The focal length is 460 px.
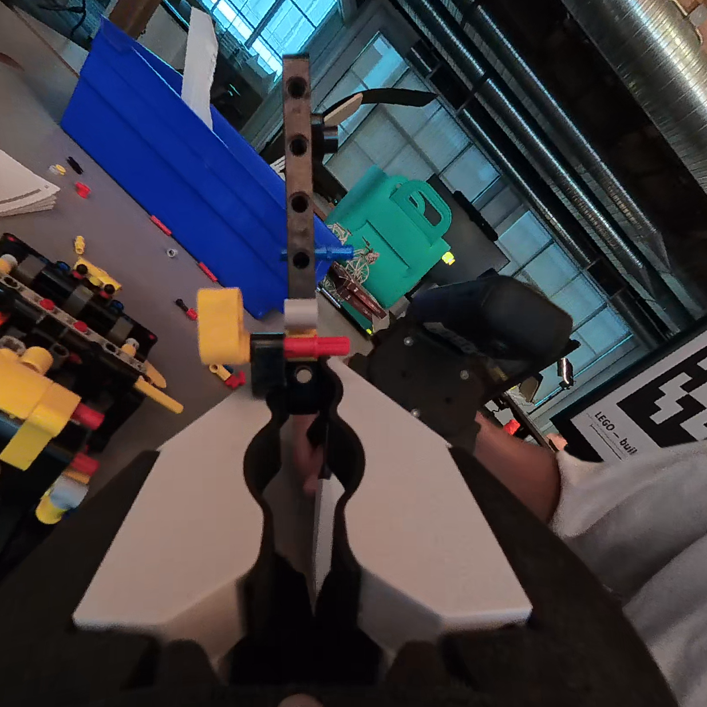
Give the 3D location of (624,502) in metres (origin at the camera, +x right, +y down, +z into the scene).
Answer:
(0.211, 0.123, 0.379)

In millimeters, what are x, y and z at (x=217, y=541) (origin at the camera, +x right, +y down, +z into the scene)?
(-23, 31, 70)

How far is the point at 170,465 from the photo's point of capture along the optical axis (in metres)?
0.09

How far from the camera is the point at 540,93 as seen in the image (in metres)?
5.20

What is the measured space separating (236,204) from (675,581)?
0.45 metres

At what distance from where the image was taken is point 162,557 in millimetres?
66

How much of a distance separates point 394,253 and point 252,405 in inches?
52.16

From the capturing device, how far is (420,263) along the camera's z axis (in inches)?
55.83

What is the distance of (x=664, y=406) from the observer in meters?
0.71

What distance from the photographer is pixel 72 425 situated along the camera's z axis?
0.13 metres

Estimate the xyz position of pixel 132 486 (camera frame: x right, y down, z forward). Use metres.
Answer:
(-0.042, 0.025, 0.079)

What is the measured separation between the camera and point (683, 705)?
0.763ft

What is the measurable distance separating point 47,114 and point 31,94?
0.03 m

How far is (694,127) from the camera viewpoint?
3342mm

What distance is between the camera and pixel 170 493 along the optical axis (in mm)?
79
